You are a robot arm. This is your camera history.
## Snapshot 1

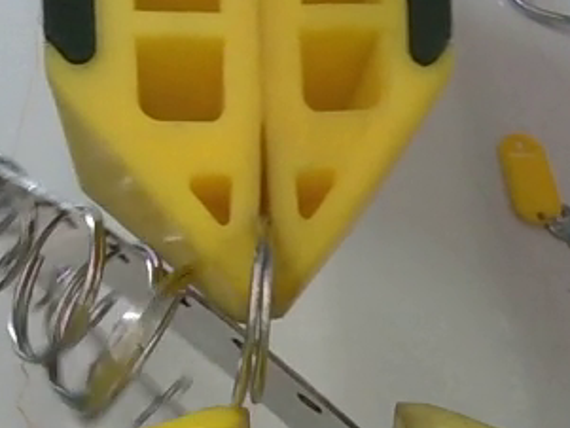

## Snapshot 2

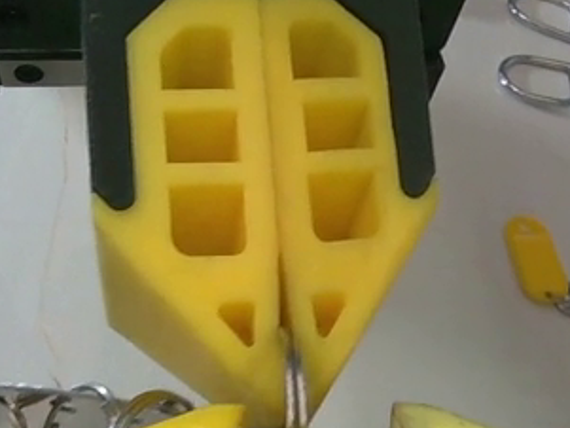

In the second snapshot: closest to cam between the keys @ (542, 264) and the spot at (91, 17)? The spot at (91, 17).
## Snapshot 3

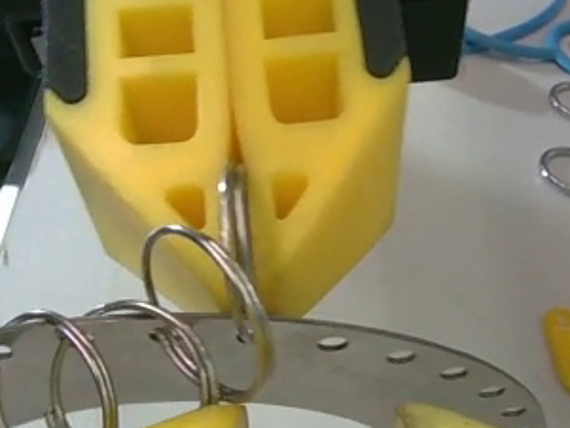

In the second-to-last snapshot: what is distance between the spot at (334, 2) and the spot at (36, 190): 0.251 m.
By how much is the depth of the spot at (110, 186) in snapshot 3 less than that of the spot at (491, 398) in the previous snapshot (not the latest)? 0.206 m.
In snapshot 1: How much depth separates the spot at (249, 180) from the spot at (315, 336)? 0.188 m.
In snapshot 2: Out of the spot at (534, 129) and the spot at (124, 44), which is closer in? The spot at (124, 44).
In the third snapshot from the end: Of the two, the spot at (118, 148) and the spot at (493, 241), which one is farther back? The spot at (493, 241).
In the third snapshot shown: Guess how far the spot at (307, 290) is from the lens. 0.104 m.
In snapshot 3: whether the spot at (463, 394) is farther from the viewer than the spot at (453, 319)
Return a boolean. False
